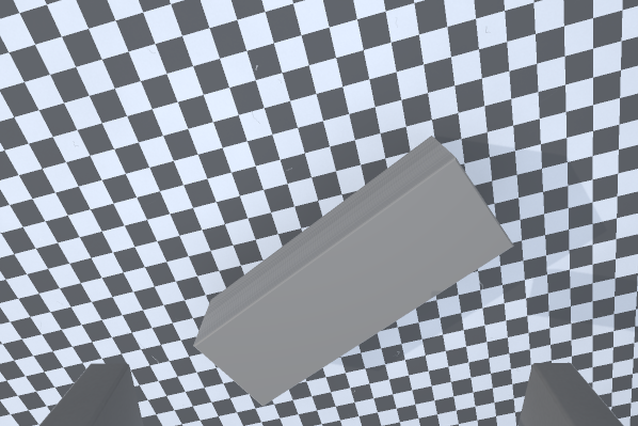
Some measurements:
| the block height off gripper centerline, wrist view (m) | up by 0.003 |
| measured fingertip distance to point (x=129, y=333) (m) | 0.151 |
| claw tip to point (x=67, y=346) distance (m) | 0.176 |
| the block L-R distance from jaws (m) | right by 0.008 |
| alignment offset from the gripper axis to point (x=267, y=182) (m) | left by 0.027 / up by 0.029 |
